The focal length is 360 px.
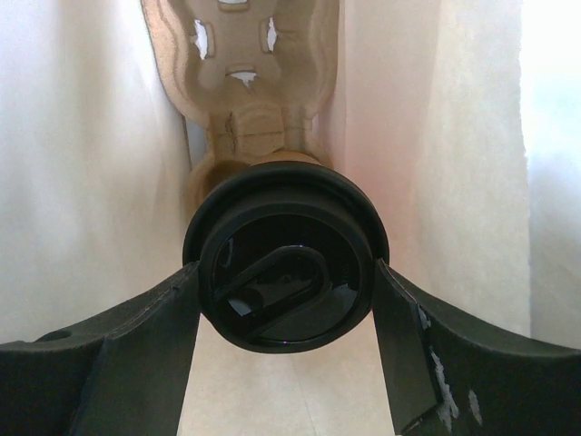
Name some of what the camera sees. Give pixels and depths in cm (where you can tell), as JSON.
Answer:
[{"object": "pulp carrier", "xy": [241, 64]}, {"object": "takeout coffee", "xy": [285, 242], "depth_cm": 14.0}]

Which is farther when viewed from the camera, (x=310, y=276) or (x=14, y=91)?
(x=14, y=91)

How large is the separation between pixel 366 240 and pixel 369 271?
13 millimetres

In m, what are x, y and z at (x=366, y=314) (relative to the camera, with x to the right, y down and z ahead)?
(0.032, 0.039, 0.152)

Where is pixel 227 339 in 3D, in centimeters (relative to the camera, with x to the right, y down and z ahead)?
(-2.6, 4.8, 14.7)

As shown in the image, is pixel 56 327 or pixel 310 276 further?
pixel 56 327

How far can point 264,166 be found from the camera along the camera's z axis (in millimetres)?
142

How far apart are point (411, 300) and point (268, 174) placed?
2.84 inches

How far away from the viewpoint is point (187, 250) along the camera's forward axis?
14.8cm

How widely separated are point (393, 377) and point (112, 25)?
227 millimetres

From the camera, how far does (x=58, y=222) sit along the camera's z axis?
22.4cm

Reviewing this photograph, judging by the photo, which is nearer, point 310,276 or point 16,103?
point 310,276

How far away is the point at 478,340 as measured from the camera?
0.226 feet

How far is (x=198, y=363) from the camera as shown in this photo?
311mm

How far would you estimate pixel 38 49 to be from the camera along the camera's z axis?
190 mm

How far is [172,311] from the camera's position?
10.3 cm

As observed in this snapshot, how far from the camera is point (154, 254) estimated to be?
260 mm

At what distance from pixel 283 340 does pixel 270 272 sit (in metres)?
0.033
